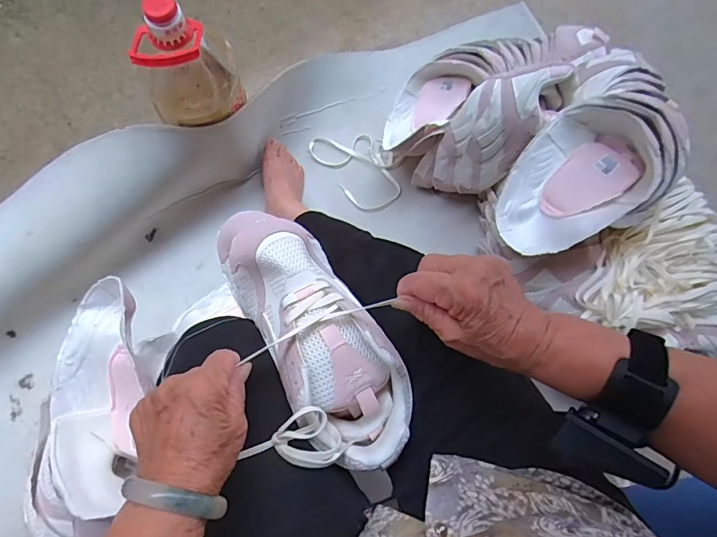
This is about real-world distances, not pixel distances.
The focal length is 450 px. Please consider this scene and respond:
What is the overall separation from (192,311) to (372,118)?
0.526 meters

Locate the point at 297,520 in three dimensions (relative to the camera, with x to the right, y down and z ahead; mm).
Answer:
(-48, 197, 351)

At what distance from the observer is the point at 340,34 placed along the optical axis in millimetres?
1005

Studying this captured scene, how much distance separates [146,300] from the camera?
79.9cm

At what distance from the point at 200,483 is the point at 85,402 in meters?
0.286

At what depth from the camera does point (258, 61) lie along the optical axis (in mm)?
985

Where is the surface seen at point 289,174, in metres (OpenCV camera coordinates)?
(-0.130, -0.176, 0.840)

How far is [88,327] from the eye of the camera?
47.2cm

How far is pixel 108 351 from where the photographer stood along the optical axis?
474mm

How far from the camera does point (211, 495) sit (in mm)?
276

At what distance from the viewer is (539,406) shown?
401mm

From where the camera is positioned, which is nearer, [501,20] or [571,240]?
[571,240]

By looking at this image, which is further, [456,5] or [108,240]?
[456,5]

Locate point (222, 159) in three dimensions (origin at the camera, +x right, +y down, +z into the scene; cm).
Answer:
(-24.9, -19.8, 80.7)

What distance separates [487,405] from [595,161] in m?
0.431

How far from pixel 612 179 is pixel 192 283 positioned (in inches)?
27.75

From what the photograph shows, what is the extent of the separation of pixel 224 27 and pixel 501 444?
1.007 metres

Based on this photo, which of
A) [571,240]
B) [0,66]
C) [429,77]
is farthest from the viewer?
[0,66]

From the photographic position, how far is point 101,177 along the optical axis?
2.269 feet

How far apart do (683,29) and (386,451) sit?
3.753 feet

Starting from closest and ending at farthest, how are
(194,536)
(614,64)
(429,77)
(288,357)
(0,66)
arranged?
(194,536) < (288,357) < (614,64) < (429,77) < (0,66)

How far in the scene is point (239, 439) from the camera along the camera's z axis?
306mm

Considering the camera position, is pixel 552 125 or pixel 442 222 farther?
pixel 442 222
